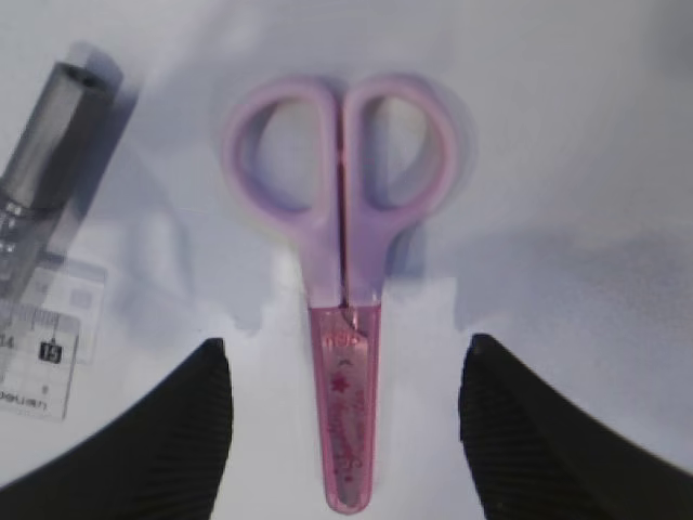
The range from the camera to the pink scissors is 12.9 cm.
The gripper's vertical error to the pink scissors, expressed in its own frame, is 2.0 cm up.
